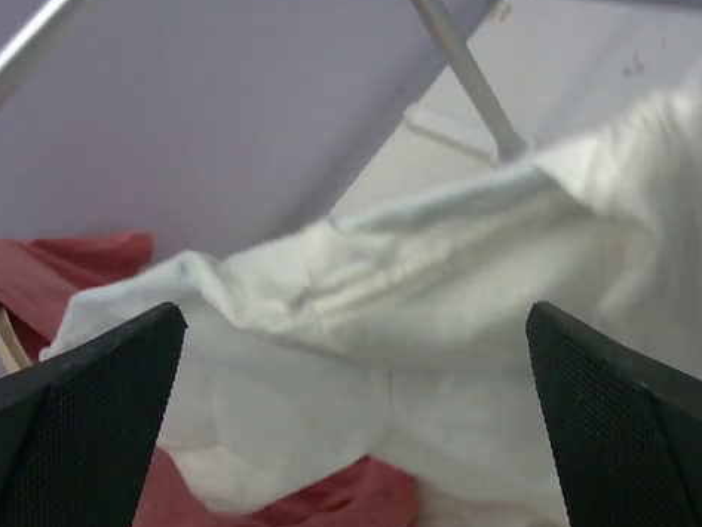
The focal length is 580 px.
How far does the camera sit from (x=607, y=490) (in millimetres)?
99

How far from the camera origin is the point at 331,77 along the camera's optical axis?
0.76 m

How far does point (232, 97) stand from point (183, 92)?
0.201 ft

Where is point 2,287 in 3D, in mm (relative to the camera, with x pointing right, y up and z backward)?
(-257, -17, -438)

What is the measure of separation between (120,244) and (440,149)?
16.11 inches

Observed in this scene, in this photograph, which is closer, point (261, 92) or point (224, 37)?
point (224, 37)

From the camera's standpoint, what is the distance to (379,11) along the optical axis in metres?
0.76

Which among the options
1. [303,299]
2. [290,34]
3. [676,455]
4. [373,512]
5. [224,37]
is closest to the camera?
[676,455]

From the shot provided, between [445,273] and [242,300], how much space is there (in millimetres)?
62

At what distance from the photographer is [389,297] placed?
0.16 m

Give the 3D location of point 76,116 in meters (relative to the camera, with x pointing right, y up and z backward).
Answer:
(-0.277, 0.149, -0.590)

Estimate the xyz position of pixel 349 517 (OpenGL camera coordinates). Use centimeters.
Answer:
(-0.1, -22.7, -52.5)

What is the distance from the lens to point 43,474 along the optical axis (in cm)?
8.9

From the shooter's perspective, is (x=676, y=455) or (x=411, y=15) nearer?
(x=676, y=455)

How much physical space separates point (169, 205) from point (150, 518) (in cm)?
44.2

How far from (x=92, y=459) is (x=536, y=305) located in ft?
0.33

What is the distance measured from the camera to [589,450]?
0.11 meters

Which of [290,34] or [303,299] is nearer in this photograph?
[303,299]

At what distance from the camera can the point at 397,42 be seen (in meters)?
0.80

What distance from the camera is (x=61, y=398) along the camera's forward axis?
9.3cm

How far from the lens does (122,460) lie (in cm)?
11.6

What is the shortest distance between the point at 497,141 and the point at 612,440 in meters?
0.58

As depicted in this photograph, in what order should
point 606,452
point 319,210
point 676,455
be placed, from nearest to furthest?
point 676,455 < point 606,452 < point 319,210
